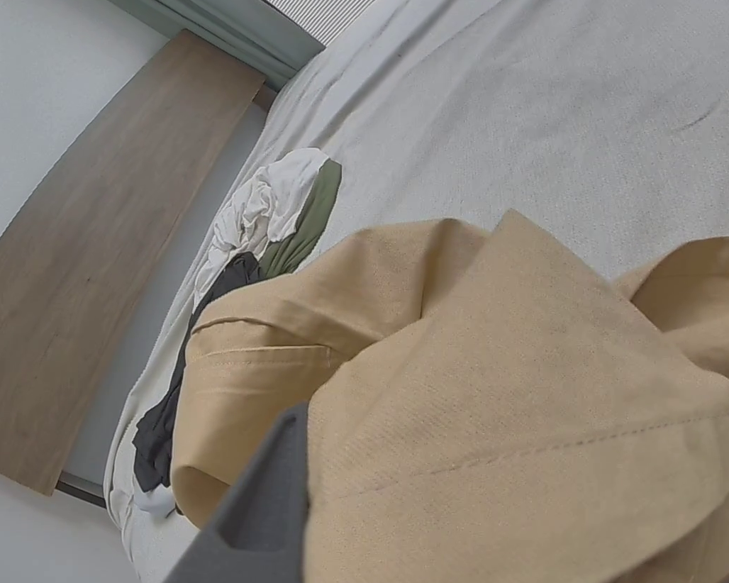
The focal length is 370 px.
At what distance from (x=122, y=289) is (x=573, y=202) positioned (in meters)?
0.953

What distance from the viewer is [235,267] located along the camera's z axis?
1.697ft

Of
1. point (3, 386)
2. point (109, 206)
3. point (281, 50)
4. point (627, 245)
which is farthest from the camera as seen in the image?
point (281, 50)

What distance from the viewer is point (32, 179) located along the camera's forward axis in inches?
28.32

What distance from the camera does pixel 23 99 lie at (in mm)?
701

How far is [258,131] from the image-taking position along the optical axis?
1252mm

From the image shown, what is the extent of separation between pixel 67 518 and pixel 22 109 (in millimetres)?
1119

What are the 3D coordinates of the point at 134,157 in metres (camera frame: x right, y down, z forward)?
(-0.659, -0.364, 0.876)

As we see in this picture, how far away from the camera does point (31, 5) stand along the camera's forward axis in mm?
698

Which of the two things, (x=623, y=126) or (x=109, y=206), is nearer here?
(x=623, y=126)

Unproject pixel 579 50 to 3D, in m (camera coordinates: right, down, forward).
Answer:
(0.183, -0.184, 0.239)

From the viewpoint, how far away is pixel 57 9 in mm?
767

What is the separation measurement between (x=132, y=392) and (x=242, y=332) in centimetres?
71.8

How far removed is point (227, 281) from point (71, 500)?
0.714 m

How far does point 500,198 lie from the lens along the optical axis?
0.261 meters

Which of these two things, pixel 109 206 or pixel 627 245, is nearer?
pixel 627 245

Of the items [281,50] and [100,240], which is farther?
[281,50]

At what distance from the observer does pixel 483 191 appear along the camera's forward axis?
27.6 centimetres

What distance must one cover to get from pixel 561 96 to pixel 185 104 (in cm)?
115.6

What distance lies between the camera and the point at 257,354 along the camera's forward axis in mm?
163

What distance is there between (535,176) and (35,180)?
3.728ft

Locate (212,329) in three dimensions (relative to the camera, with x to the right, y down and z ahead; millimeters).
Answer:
(-77, 21, 181)

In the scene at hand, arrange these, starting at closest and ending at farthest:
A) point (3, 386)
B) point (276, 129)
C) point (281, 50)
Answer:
point (3, 386) < point (276, 129) < point (281, 50)
